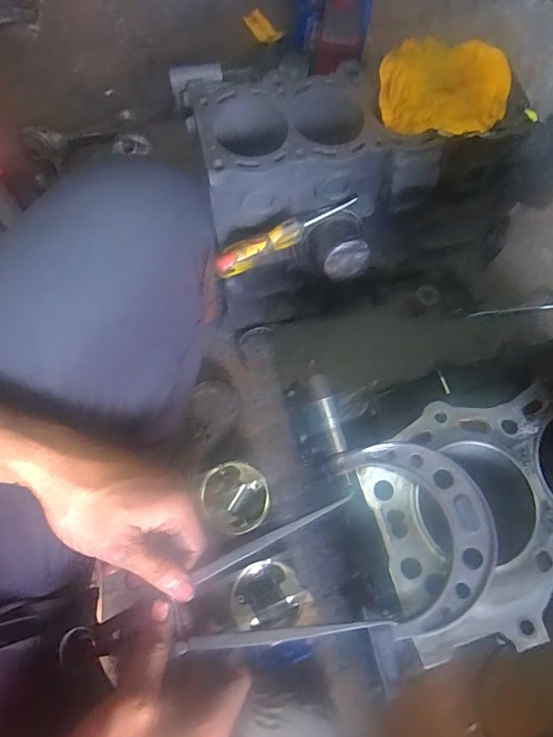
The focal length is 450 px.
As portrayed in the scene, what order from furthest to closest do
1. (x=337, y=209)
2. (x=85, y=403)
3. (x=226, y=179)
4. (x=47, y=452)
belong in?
(x=337, y=209) > (x=226, y=179) > (x=85, y=403) > (x=47, y=452)

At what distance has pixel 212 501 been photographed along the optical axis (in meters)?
0.592

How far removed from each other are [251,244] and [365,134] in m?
0.181

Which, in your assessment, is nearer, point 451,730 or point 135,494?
point 135,494

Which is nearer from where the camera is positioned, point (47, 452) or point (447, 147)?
point (47, 452)

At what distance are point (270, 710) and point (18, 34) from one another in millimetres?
1260

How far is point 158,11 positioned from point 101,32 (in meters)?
0.149

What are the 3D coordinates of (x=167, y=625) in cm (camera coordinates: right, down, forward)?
(-7.2, 17.1, 29.8)

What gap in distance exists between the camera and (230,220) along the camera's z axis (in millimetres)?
579

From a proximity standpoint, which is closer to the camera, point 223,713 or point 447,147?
point 223,713

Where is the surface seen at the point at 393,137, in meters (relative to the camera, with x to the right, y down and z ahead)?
(0.136, -0.269, 0.524)

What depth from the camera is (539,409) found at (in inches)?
14.92

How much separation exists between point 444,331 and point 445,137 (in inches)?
12.13

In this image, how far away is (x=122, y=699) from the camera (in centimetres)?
26.2

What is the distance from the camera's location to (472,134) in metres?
0.519

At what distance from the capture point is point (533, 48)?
0.926 m

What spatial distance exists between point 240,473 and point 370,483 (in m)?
0.275

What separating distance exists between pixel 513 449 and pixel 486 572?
0.099m

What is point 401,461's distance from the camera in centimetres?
35.1

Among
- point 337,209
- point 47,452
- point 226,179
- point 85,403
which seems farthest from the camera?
point 337,209

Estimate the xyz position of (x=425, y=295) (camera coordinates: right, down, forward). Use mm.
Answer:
(235, -116, 710)

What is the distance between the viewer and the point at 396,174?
1.742ft

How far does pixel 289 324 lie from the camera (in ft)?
2.420
